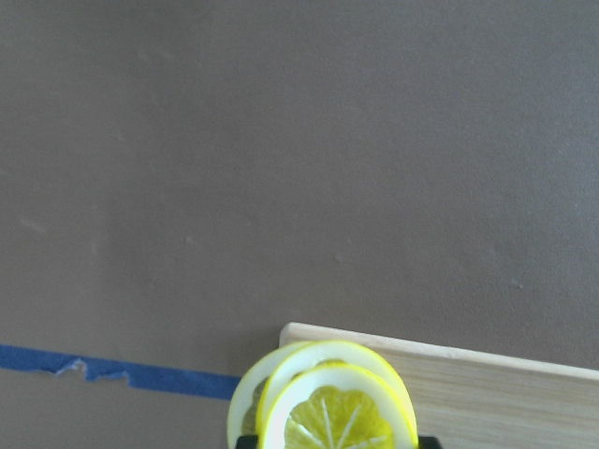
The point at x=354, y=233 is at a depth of 0.188 m.
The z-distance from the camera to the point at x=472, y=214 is 0.186 m.
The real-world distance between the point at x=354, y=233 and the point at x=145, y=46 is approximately 0.130 m.
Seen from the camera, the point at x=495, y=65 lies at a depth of 0.192 m.
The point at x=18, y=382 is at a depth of 0.189 m.
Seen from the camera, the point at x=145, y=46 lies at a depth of 0.202 m.
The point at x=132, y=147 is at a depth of 0.197 m.
